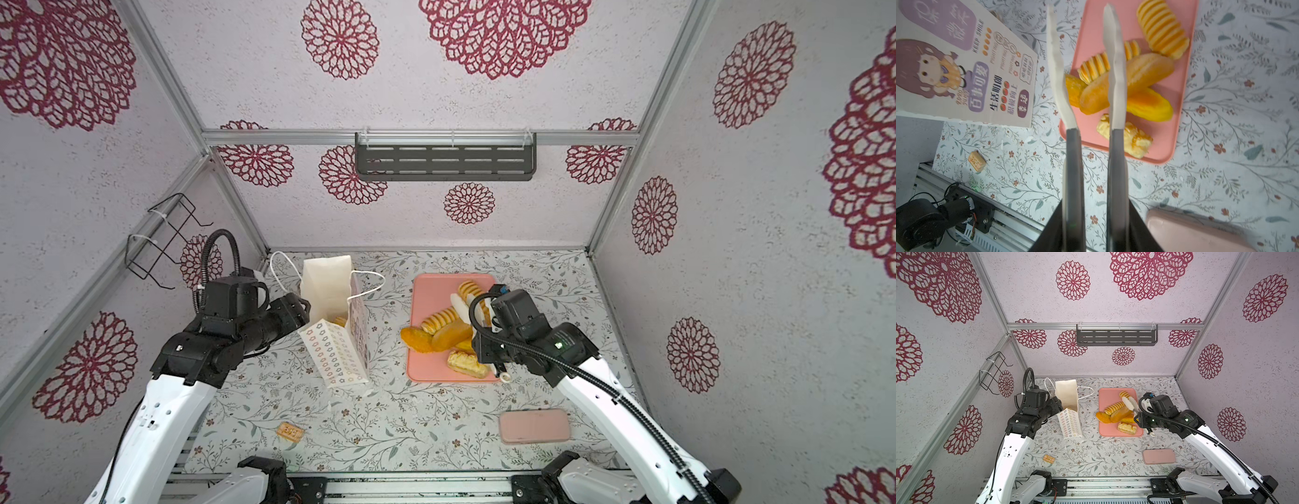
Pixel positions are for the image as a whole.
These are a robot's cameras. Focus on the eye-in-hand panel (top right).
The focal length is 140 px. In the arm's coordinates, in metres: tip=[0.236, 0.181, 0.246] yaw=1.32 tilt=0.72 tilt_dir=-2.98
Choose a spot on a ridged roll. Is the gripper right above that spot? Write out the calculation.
Ridged roll: at (1163, 32)
Where the gripper would land: (1094, 203)
Error right in the picture ≈ 0.083 m
Error up in the picture ≈ 0.249 m
Picture right, in the arm's axes = (cos(yaw), sin(yaw)) = (cos(1.32), sin(1.32)) = (0.248, 0.969)
Picture up, in the arm's axes = (-sin(yaw), cos(yaw)) = (-0.969, 0.248)
Move = error right · picture right + error up · picture up = 0.083 · (0.248, 0.969) + 0.249 · (-0.969, 0.248) = (-0.221, 0.142) m
New position = tip + move = (0.236, 0.181) + (-0.221, 0.142) = (0.015, 0.323) m
Length of the move = √((-0.221)² + 0.142²) = 0.263 m
Lined up (within 0.02 m)? 0.263 ≥ 0.02, so no
